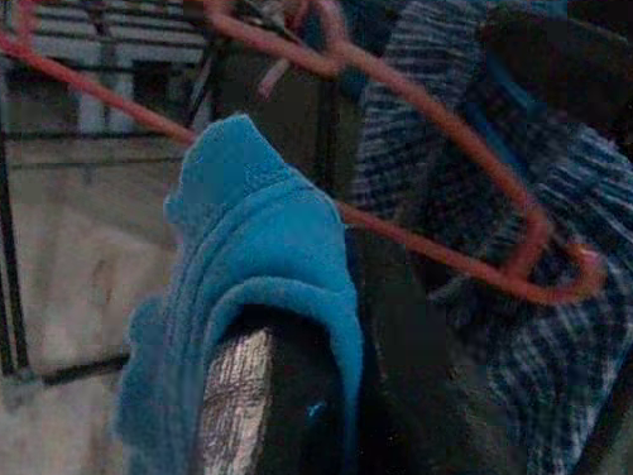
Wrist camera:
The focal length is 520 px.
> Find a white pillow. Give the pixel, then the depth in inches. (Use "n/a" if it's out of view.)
n/a
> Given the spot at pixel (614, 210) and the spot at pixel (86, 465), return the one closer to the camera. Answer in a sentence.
Weighing the spot at pixel (614, 210) against the spot at pixel (86, 465) for camera distance, the nearer is the spot at pixel (614, 210).
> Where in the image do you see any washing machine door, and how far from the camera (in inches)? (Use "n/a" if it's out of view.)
n/a
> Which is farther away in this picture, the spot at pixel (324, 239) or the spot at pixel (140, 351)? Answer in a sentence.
From the camera's viewpoint, the farther of the spot at pixel (324, 239) and the spot at pixel (140, 351) is the spot at pixel (140, 351).
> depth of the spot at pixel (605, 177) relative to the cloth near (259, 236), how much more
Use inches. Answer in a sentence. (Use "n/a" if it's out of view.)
The distance from the camera to the spot at pixel (605, 177) exceeds that to the cloth near (259, 236) by 10.4 inches.
